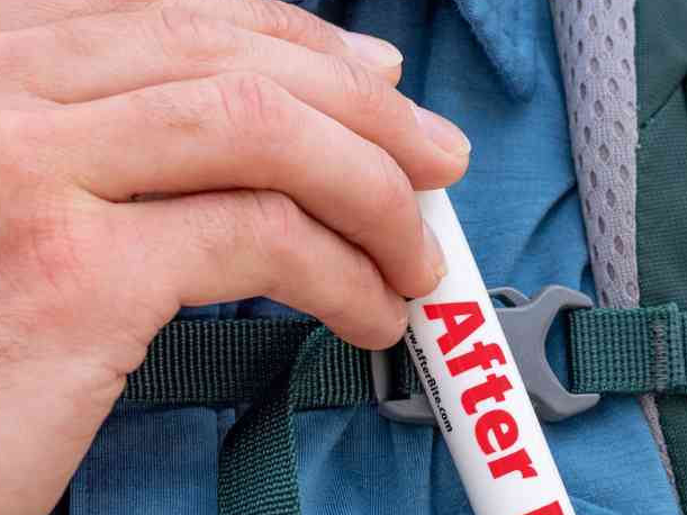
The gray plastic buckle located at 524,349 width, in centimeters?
approximately 2.9 cm

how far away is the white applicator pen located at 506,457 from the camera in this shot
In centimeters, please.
approximately 40.4 cm

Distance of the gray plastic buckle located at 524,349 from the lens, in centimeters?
approximately 41.5 cm

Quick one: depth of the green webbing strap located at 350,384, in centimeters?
approximately 41.3 cm

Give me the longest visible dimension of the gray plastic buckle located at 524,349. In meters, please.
approximately 0.049 m

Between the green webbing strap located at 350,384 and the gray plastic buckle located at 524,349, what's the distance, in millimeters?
approximately 37 mm

